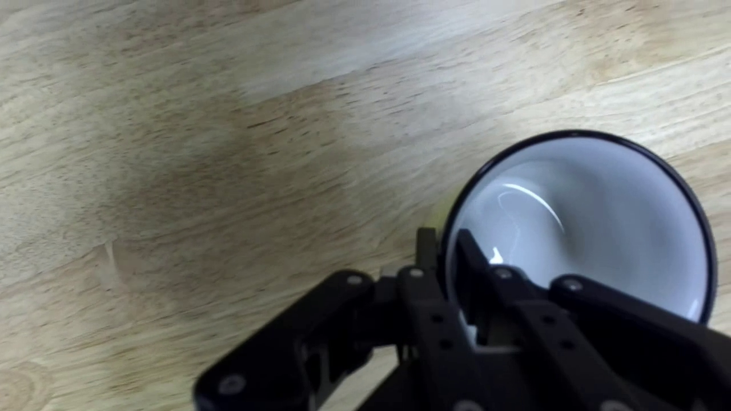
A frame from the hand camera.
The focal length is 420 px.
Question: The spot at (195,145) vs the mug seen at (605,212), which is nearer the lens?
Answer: The mug seen at (605,212)

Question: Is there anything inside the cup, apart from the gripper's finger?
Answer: No, it looks empty.

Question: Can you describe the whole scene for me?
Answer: A black robotic gripper reaches in from the bottom of the view and has its fingers around the rim of a round cup or mug. The cup has a white, shiny interior and a dark rim, and it sits on a light wooden surface with visible grain.

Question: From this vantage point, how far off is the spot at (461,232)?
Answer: 16.2 cm

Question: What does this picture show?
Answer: It shows a black gripper at the edge of a white-lined cup with a dark rim on a pale wooden surface.

